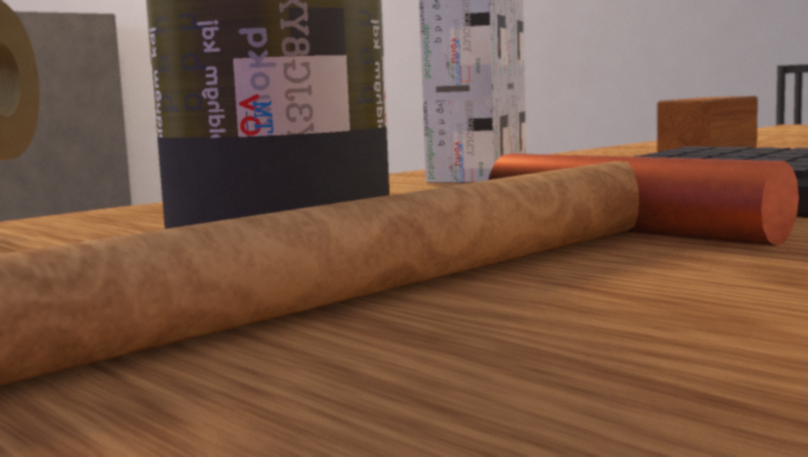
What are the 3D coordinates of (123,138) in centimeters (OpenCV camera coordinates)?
(-96.1, -30.8, 316.5)

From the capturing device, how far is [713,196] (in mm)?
294

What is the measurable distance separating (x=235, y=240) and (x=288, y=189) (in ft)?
0.378

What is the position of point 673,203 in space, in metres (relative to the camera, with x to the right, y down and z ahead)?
(0.088, -0.008, 0.304)

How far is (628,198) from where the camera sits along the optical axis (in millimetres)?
309

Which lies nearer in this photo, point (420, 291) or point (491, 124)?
point (420, 291)

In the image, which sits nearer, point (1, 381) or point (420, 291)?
point (1, 381)

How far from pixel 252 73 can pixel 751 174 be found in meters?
0.165

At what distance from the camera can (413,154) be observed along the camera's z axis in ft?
12.034

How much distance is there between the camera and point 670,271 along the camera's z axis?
0.260 m

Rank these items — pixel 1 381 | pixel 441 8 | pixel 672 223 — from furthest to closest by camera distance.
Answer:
pixel 441 8, pixel 672 223, pixel 1 381

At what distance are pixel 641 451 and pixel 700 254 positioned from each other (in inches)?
6.28

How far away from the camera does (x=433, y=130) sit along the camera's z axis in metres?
0.517

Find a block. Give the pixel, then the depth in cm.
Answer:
(707, 122), 61.6 cm

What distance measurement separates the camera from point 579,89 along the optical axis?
12.381 ft

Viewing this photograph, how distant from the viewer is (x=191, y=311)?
19.5cm

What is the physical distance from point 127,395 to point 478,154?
360mm

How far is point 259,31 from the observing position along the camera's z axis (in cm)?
31.0
